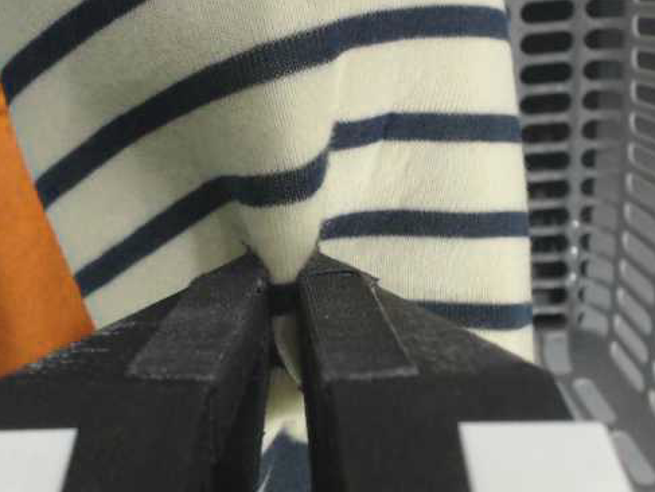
> What distance separates the surface at (38, 330) from the camera?
32.3 centimetres.
> Tell me the distance between the camera and the surface at (584, 262).
42.1 centimetres.
> please estimate depth for the surface at (646, 42)
34.4 centimetres.
> Where along the depth axis is the surface at (549, 186), counting from the camera?
40.4 centimetres.
> How much farther from the viewer is the surface at (631, 34) than the surface at (424, 159)?
19.5 centimetres.
> Checking: how far is the surface at (566, 206) from my camera right now?
39.9 centimetres.
